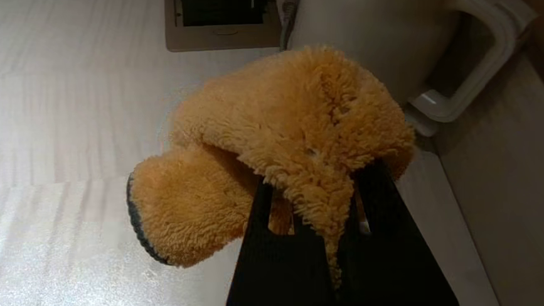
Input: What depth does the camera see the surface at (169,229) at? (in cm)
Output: Around 11.7cm.
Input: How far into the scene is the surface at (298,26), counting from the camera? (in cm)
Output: 37.3cm from the camera.
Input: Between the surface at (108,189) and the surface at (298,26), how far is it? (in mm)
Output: They're about 228mm apart.
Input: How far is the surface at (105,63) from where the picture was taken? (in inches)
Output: Approximately 17.1in.
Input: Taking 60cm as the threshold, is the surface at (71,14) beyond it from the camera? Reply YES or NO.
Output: NO
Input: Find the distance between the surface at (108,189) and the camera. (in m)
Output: 0.370m, roughly.
